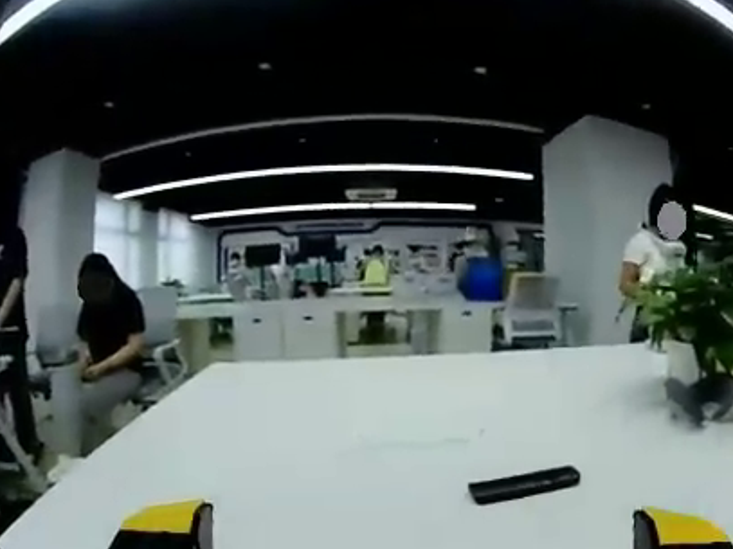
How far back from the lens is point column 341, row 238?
Maybe 4.69 meters.

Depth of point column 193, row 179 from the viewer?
That's 4.21 meters.

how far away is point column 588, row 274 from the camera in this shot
2.67 meters or so.

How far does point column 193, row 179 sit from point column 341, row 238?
Around 2.01 meters, point to point.

